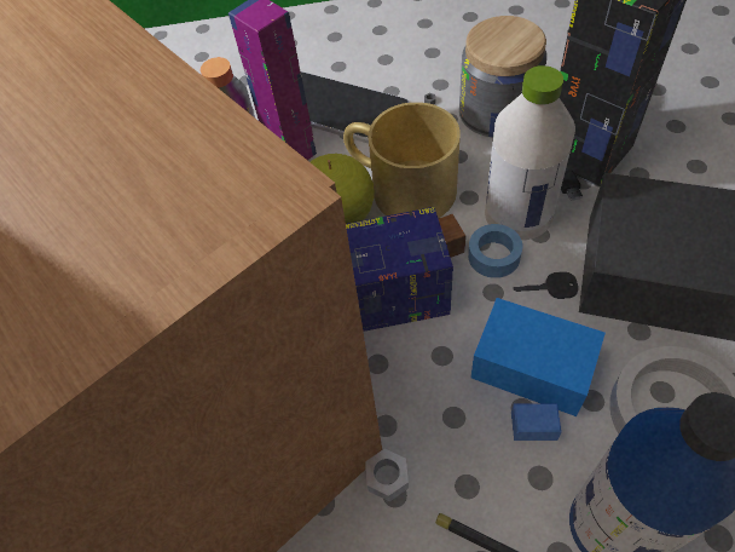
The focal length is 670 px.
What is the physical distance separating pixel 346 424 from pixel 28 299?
0.784 ft

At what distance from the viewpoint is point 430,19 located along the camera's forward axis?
2.773 ft

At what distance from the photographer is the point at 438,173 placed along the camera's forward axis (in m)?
0.617

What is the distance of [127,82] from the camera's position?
1.068ft

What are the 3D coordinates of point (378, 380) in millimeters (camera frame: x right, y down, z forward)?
(10, 91, 583)

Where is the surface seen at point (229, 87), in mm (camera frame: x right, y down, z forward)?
(-138, -187, 658)

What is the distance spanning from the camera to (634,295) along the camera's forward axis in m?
0.563

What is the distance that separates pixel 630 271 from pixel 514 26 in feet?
0.932

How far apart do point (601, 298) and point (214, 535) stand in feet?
1.203

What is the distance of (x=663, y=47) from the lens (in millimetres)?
584

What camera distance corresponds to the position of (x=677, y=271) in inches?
21.39

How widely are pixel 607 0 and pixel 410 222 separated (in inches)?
9.08

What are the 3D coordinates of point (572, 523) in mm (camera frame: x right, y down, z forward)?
(150, 182, 499)

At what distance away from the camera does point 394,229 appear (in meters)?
0.571

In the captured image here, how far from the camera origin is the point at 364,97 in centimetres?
76.6

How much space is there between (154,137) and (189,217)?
0.176 feet

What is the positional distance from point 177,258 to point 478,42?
0.493m

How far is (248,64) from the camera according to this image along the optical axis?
62.8cm
